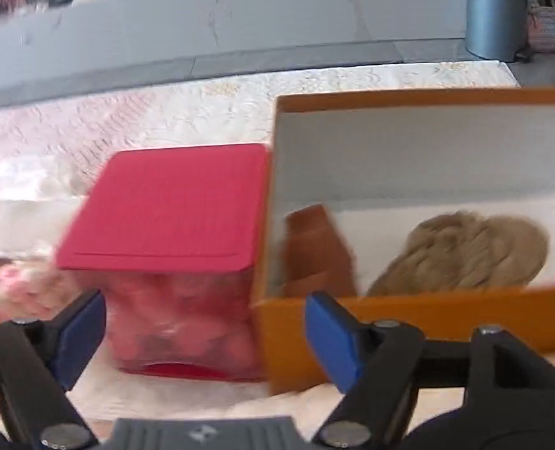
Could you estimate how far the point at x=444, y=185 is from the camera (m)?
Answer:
0.428
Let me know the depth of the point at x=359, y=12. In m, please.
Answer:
1.663
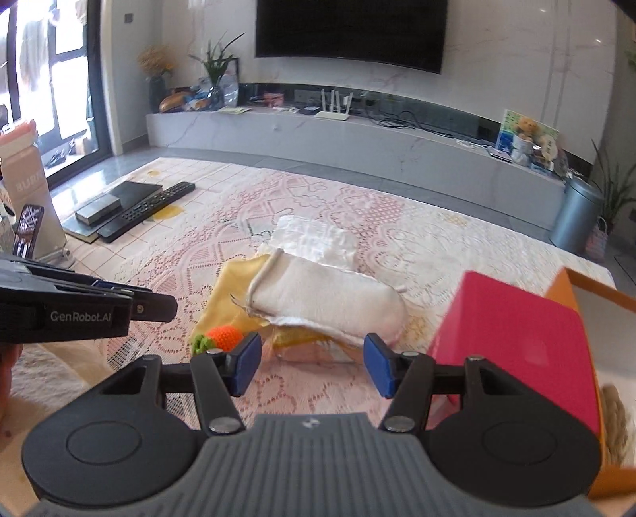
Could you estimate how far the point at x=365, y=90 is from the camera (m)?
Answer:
1.618
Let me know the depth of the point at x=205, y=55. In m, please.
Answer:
1.755
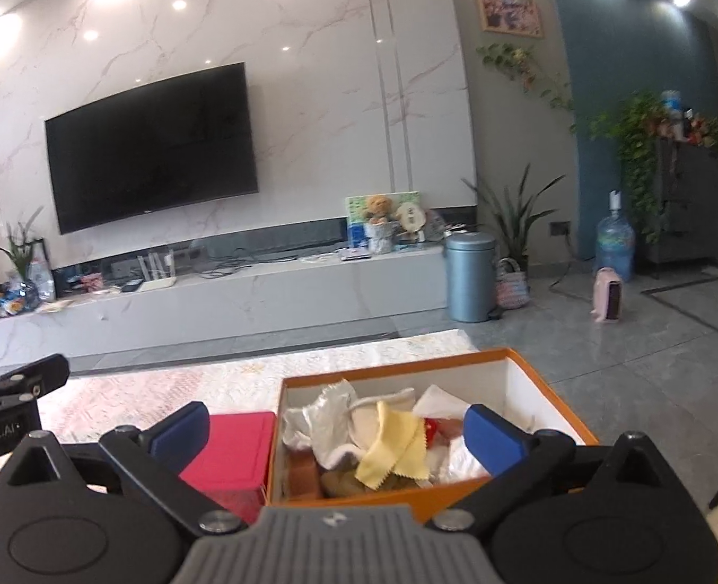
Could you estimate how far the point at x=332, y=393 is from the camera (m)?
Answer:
0.455
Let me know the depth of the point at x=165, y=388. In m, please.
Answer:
0.676
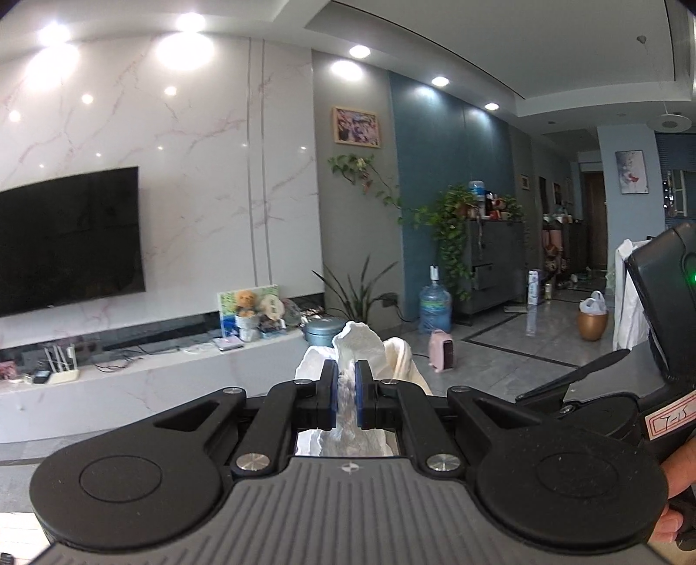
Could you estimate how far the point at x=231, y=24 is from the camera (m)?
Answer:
1.501
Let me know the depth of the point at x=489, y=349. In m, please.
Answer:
2.158
